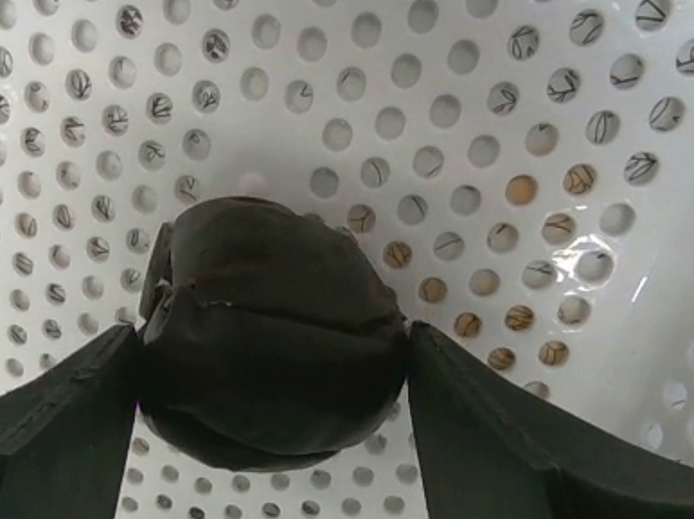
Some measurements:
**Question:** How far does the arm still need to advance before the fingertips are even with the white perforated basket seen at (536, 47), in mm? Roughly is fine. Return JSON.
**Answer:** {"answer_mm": 44}

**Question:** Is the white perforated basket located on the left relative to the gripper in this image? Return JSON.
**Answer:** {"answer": false}

